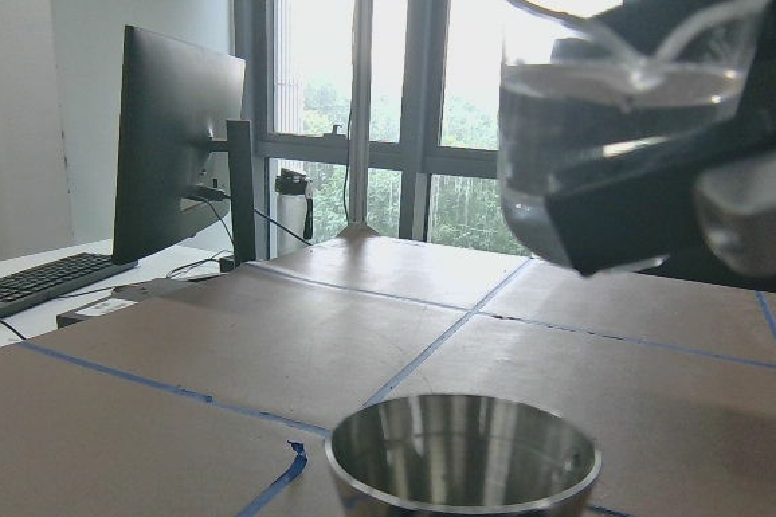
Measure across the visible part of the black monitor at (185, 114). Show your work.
Physical size ≈ 31.1 cm
Edges: (184, 237), (186, 43)
Size in pixels = √((186 - 184)² + (237 - 43)²) = 194 px
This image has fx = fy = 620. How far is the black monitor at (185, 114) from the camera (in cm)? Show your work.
Distance = focal length × physical size / size in pixels = 620 × 31.1 / 194 = 99.4 cm
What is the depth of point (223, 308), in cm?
84.0
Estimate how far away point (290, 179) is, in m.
1.276
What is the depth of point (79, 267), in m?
1.287
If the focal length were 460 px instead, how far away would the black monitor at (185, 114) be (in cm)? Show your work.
Distance = focal length × physical size / size in pixels = 460 × 31.1 / 194 = 73.7 cm
